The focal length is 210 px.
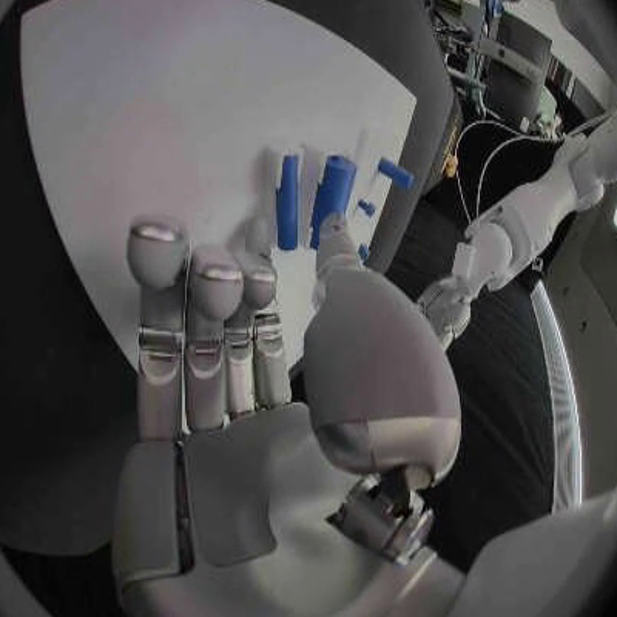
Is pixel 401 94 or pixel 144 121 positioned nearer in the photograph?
pixel 144 121

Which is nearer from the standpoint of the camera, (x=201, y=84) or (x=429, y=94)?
(x=201, y=84)

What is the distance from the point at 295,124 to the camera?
0.118 m

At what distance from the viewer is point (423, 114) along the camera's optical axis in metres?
0.294

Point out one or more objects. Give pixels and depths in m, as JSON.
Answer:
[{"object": "bars", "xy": [335, 187], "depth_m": 0.142}]

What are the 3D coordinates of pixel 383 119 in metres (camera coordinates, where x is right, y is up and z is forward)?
(0.092, 0.174, 0.194)

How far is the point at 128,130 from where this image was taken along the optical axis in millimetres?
51

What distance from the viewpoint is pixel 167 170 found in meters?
0.076

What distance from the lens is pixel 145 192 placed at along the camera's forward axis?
7.2 centimetres

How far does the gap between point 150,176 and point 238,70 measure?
2.44 inches

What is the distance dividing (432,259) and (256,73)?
1916 millimetres

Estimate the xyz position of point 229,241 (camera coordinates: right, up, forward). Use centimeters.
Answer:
(-5.5, 3.7, 13.3)

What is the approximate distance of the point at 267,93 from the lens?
9.1cm

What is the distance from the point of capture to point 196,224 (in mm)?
106

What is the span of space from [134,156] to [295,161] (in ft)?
0.305

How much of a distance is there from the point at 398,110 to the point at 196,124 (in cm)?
26.2

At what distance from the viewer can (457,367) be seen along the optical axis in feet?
3.613

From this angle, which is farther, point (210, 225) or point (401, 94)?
point (401, 94)
